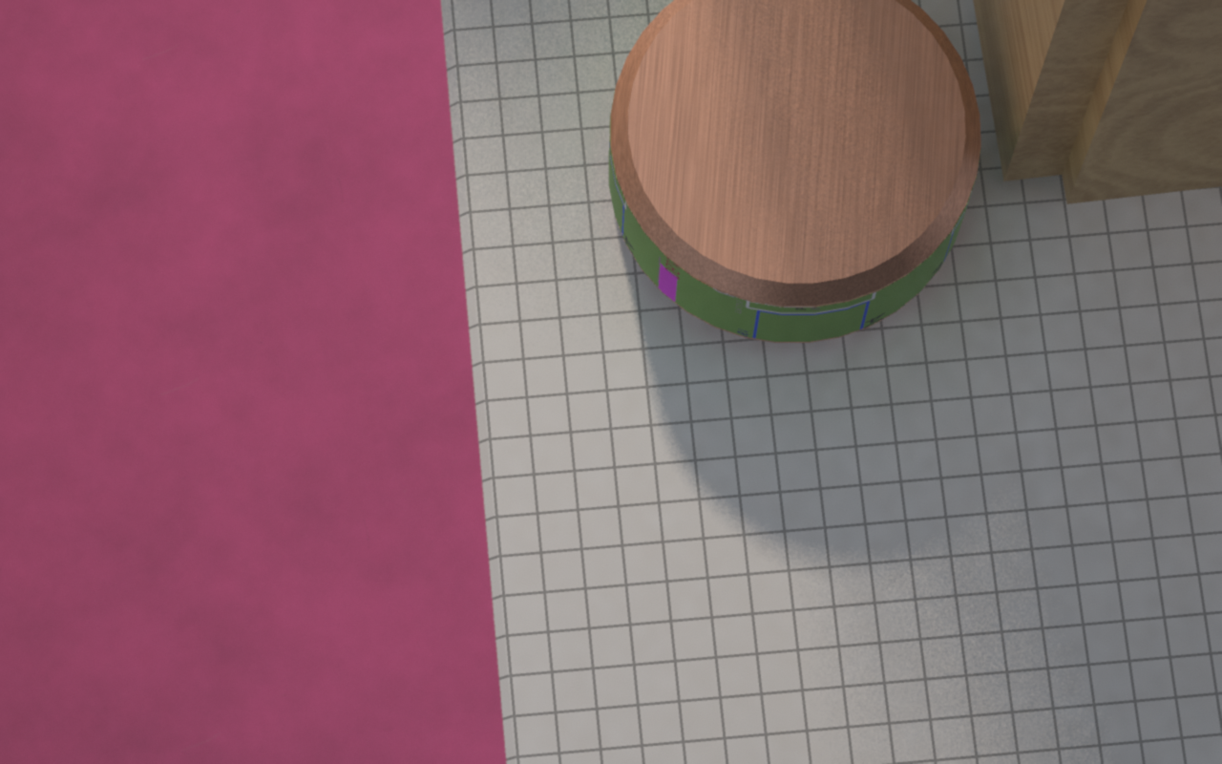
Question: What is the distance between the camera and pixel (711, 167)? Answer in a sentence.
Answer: The distance between the lens and pixel (711, 167) is 79.1 centimeters.

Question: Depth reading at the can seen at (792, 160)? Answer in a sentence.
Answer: From the look of it, the can seen at (792, 160) is 79.1 centimeters from the camera.

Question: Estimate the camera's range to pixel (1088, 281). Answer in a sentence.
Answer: From the look of it, pixel (1088, 281) is 82.1 centimeters from the camera.

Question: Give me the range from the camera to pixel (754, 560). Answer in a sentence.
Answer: The photo places pixel (754, 560) at a depth of 79.9 centimeters.

